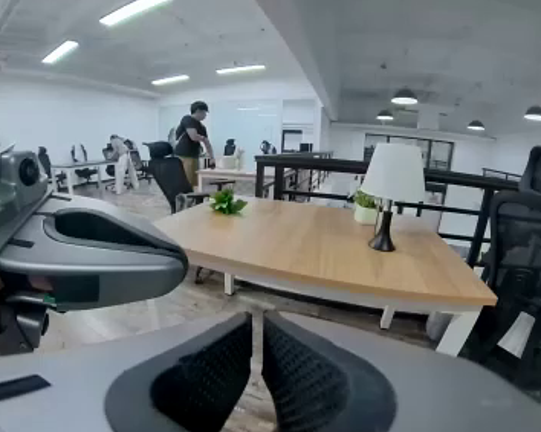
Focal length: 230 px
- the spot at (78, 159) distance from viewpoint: 18.0 ft
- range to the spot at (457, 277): 2.2 ft
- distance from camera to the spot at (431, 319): 4.7 ft
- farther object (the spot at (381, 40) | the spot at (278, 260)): The spot at (381, 40)
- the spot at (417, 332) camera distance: 4.8 ft
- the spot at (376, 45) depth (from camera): 14.0 ft
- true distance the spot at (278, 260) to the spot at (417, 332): 4.7 ft
